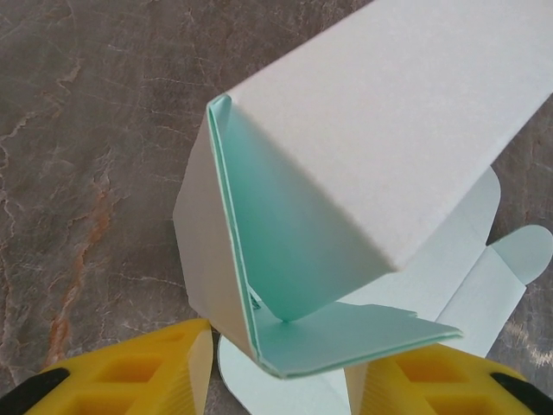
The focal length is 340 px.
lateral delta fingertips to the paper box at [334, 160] right by 0.9 centimeters
